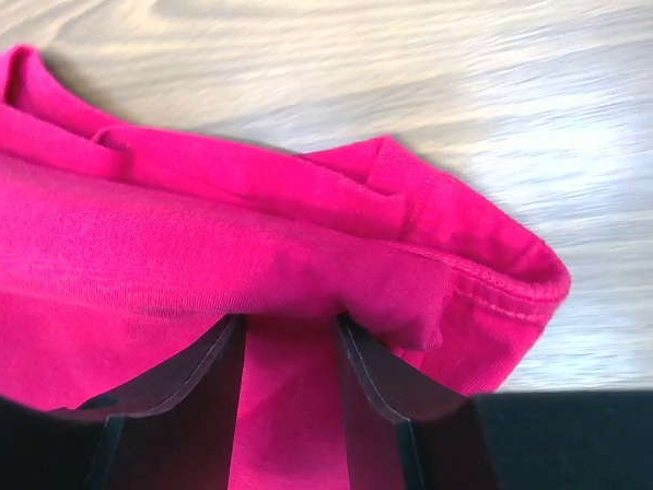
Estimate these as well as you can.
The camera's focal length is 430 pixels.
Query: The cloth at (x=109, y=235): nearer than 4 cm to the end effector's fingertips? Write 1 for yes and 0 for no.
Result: 0
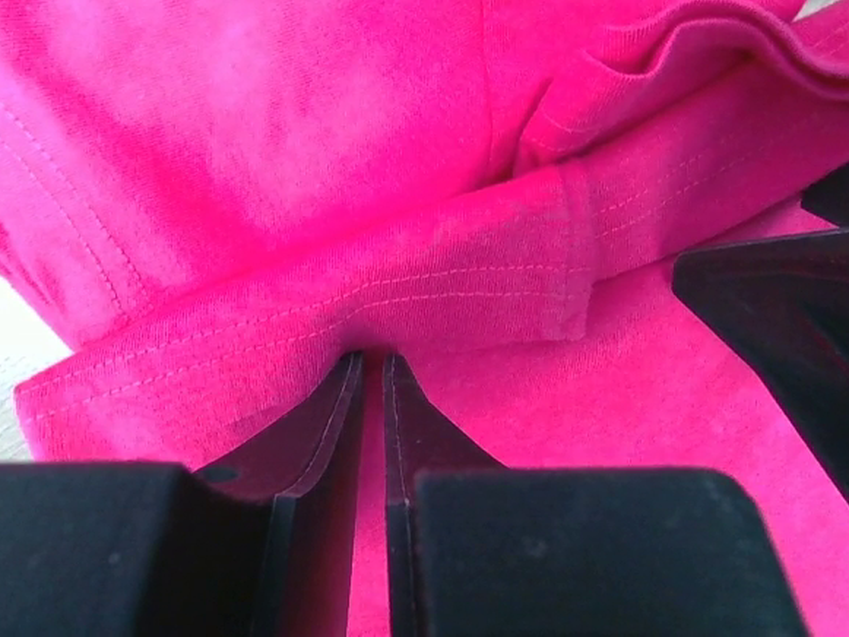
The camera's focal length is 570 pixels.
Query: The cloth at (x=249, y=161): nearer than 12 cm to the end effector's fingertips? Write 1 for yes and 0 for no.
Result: 1
